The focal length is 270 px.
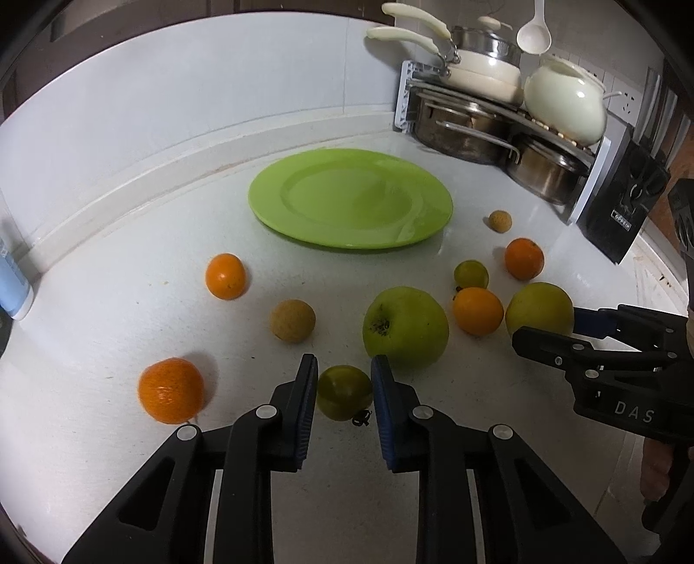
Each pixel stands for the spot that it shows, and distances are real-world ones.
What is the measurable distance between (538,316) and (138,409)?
270 millimetres

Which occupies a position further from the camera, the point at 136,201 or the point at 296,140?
the point at 296,140

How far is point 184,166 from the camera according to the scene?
0.984ft

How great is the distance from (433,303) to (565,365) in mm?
85

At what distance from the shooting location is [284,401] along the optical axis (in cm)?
8.5

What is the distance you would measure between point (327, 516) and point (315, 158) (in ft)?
1.228

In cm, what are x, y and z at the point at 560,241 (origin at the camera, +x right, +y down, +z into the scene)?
(30.7, -7.6, 28.1)

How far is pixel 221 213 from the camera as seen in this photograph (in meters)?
0.266

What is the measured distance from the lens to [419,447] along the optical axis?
65mm

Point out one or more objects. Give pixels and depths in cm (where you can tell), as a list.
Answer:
- black box (620,208)
- green plate (269,195): 26.0 cm
- small green fruit (344,393): 11.7 cm
- cream kettle (564,102)

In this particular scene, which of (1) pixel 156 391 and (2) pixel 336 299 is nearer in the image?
(1) pixel 156 391

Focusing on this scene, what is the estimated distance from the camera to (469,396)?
149 millimetres

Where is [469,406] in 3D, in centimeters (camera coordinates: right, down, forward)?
(8.0, 7.1, 14.5)

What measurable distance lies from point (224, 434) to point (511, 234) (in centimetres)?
33.4

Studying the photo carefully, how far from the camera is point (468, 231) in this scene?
265 millimetres

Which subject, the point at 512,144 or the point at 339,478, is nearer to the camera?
the point at 339,478

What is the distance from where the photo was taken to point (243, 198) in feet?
0.944

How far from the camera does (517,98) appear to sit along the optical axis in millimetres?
305
